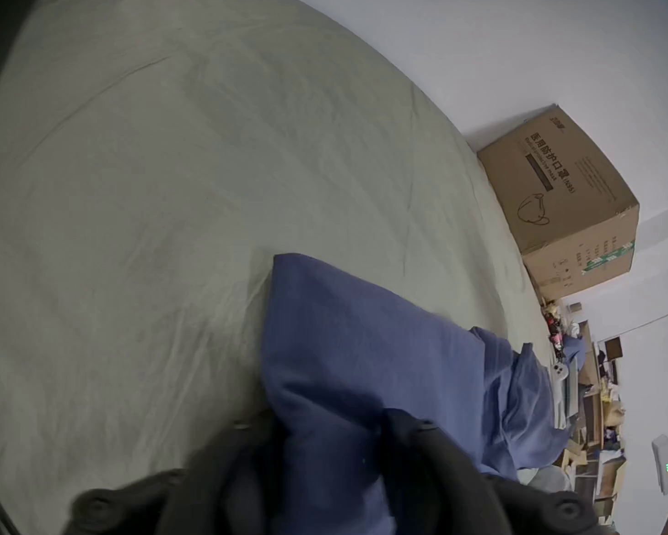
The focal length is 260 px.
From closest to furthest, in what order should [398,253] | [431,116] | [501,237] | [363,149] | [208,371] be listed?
[208,371]
[398,253]
[363,149]
[501,237]
[431,116]

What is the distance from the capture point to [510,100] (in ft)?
2.612

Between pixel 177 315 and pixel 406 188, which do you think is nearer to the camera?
pixel 177 315

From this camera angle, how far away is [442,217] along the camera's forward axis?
11.93 inches

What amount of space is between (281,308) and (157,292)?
52 mm

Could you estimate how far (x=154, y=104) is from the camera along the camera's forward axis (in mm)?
116

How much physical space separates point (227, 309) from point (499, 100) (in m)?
1.261

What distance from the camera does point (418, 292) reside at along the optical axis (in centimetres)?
20.1

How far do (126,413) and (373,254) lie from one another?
0.547ft

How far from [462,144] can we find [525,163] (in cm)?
30.4

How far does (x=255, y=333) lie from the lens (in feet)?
0.348

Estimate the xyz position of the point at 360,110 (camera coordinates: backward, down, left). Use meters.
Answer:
(-0.289, -0.198, -0.032)

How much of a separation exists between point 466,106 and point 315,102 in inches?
39.74

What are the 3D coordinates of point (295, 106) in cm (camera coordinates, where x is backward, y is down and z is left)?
(-20.3, -14.4, 3.3)

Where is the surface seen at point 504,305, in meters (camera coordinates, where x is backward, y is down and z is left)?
(-0.366, 0.056, -0.282)

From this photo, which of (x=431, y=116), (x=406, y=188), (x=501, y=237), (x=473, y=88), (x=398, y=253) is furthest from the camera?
(x=473, y=88)

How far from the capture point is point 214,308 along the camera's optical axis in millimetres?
99

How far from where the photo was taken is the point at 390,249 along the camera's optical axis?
197 mm

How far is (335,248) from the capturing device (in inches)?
6.26

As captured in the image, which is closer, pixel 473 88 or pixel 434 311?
pixel 434 311

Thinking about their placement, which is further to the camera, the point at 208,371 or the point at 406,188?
the point at 406,188

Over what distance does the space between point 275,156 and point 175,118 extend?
0.229ft

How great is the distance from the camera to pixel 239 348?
3.90 inches
